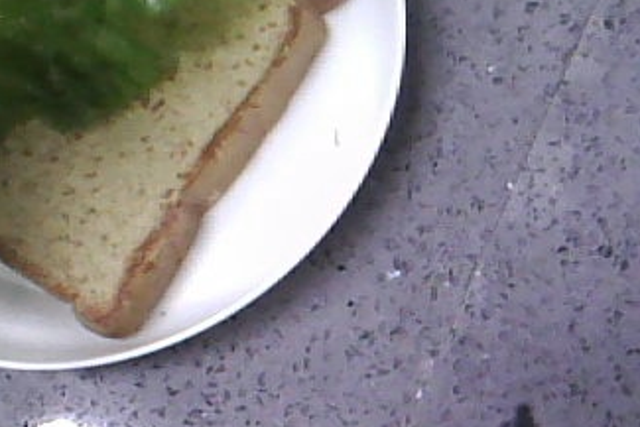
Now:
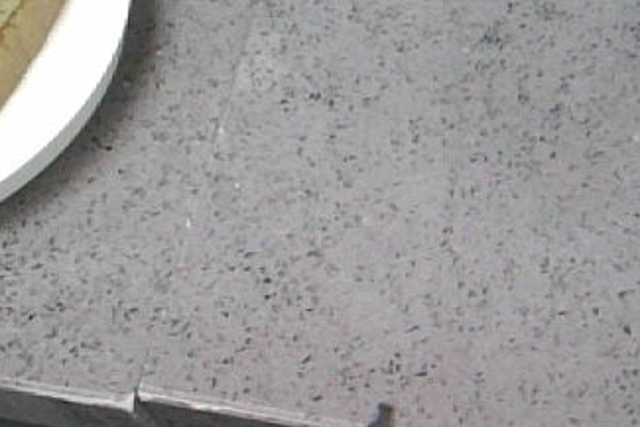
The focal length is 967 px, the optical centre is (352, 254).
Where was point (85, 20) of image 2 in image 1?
[338, 91]
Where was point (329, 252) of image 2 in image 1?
out of view
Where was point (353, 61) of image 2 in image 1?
out of view
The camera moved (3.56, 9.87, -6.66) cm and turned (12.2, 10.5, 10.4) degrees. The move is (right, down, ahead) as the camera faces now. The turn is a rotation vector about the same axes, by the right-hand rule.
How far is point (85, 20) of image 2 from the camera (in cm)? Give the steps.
In image 1: (338, 91)
Lens distortion: small
Corrected for the turn = (338, 91) rotated by (-12.2, -10.5, -10.4) degrees = (149, 318)
Shift in y = 318 - 20 = 298 px
Pixels from centre = 318 - 254 = 64 px
Depth = (focal length * move down - pixels from centre * move ahead) / shift = (967 * 9.87 - 64 * (-6.66)) / 298 = (9544.29 - (-426.24)) / 298 = 9970.53 / 298 = 33.5 cm
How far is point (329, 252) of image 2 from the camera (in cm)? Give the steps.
In image 1: out of view, so can't triangulate
Estimated depth: about 29.7 cm
